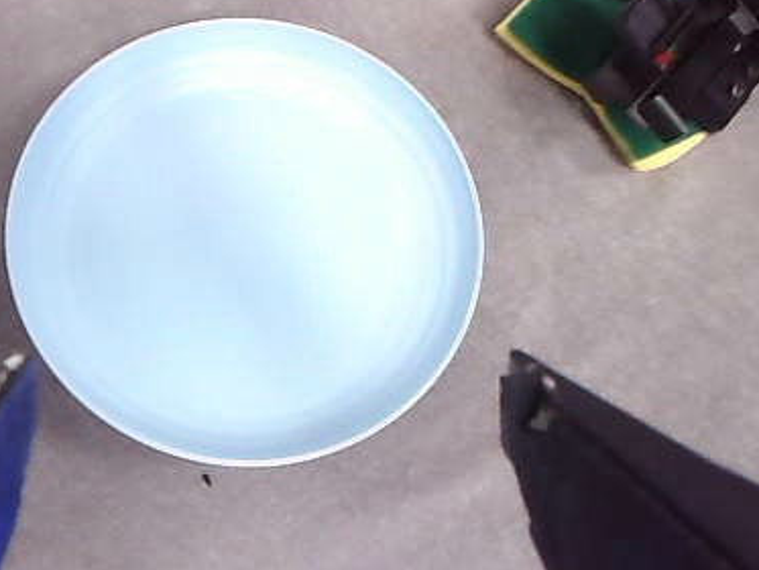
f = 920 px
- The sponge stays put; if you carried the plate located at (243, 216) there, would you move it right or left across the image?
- Right.
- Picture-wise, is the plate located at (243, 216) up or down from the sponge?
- Down.
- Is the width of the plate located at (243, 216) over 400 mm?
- No.
